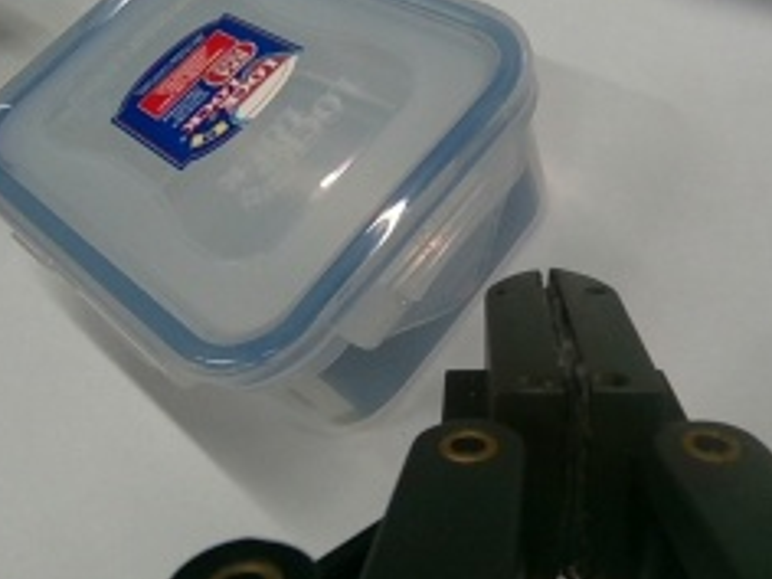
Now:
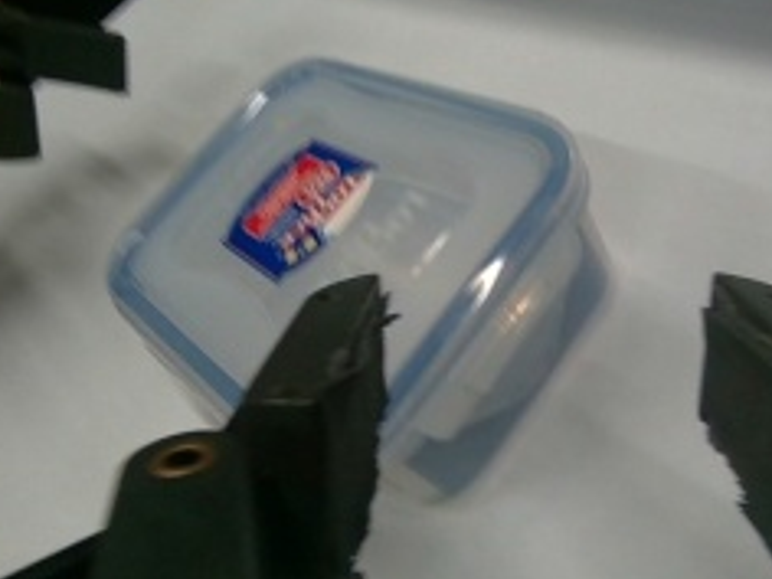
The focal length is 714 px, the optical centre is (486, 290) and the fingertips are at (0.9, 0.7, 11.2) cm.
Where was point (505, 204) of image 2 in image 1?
[448, 99]
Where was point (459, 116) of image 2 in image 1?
[400, 1]
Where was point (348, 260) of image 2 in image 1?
[265, 148]
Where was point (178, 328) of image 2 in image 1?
[54, 213]
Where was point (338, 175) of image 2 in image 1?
[255, 55]
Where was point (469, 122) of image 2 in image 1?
[411, 9]
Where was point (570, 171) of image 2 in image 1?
[521, 74]
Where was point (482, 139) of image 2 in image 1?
[426, 27]
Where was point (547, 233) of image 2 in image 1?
[495, 134]
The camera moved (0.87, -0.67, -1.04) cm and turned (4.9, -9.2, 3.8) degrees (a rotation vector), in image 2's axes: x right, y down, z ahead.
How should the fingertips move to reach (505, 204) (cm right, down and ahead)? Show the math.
Match in image 1: (448, 99)
Lens distortion: small
With the camera's turn undone = (448, 99) rotated by (-4.9, 9.2, -3.8) degrees = (552, 162)
Disparity in x = 552 - 505 = 47 px
Pixels from centre = 552 - 486 = 66 px
Depth = (focal length * move right - pixels from centre * move ahead) / disparity = (714 * 0.87 - 66 * (-1.04)) / 47 = (621.18 - (-68.64)) / 47 = 689.82 / 47 = 14.7 cm
Right of the camera = (x - centre x) * depth / focal length = (505 - 486) * 14.7 / 714 = 0.4 cm
Down from the camera = (y - centre y) * depth / focal length = (204 - 290) * 14.7 / 714 = -1.8 cm
Offset = (right, down, depth) - fingertips = (0.4, -1.8, 14.7) - (0.9, 0.7, 11.2) = (-0.5, -2.5, 3.5) cm
If I closed now, would that point be between the fingertips? no
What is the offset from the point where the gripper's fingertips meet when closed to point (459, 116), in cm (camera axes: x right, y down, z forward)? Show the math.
Match in image 1: (400, 1)
Lens distortion: small
With the camera's turn undone = (400, 1) rotated by (-4.9, 9.2, -3.8) degrees = (500, 74)
Disparity in y = 74 - 116 = -42 px
Pixels from centre = 74 - 290 = -216 px
Depth = (focal length * move down - pixels from centre * move ahead) / disparity = (714 * (-0.67) - (-216) * (-1.04)) / (-42) = (-478.38 - 224.64) / (-42) = -703.02 / (-42) = 16.7 cm
Right of the camera = (x - centre x) * depth / focal length = (459 - 486) * 16.7 / 714 = -0.6 cm
Down from the camera = (y - centre y) * depth / focal length = (116 - 290) * 16.7 / 714 = -4.1 cm
Offset = (right, down, depth) - fingertips = (-0.6, -4.1, 16.7) - (0.9, 0.7, 11.2) = (-1.5, -4.8, 5.5) cm
If I closed now, would that point be between the fingertips? no
